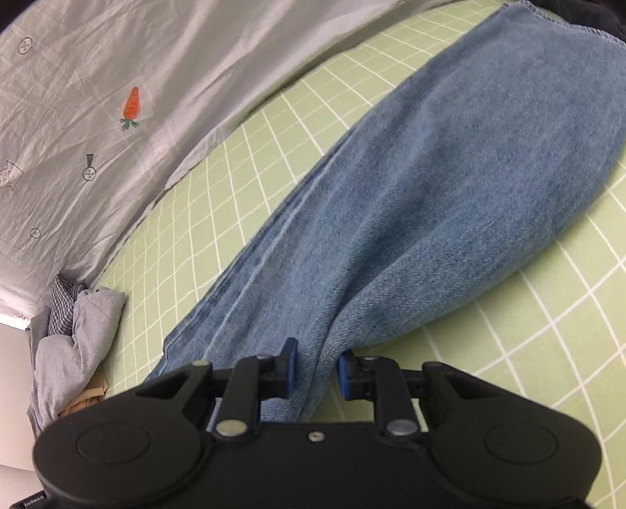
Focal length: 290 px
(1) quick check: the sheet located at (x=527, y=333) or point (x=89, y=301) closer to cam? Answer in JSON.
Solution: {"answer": "sheet located at (x=527, y=333)"}
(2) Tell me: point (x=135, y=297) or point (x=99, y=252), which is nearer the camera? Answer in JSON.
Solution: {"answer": "point (x=135, y=297)"}
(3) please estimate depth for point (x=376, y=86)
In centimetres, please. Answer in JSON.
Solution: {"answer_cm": 29.1}
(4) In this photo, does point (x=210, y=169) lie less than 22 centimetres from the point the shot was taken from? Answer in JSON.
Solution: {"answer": false}
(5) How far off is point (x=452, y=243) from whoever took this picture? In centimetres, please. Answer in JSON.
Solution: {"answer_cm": 13.3}
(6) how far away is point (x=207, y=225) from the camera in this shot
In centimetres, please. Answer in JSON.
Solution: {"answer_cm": 34.0}
